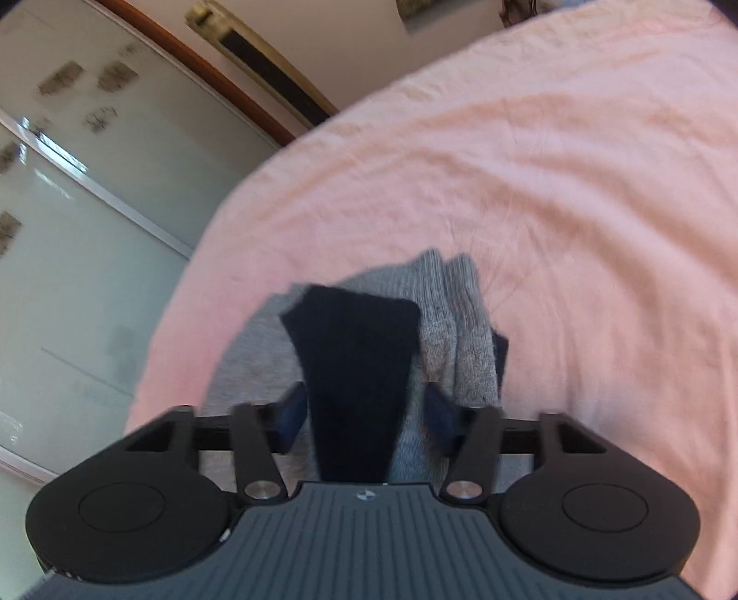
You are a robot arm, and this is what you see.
deeper of the spot at (610, 329) and the spot at (507, 254)	spot at (507, 254)
farther from camera (the spot at (362, 152) vs the spot at (575, 207))	spot at (362, 152)
the spot at (338, 140) camera depth (mm)	454
the spot at (339, 173) depth value (mm)	389
estimated 3D distance, the spot at (339, 173) to the spot at (575, 207) (mm)	292
depth of the spot at (231, 115) (mm)	1243
real distance the spot at (507, 254) to the spot at (610, 329) (mm)	78
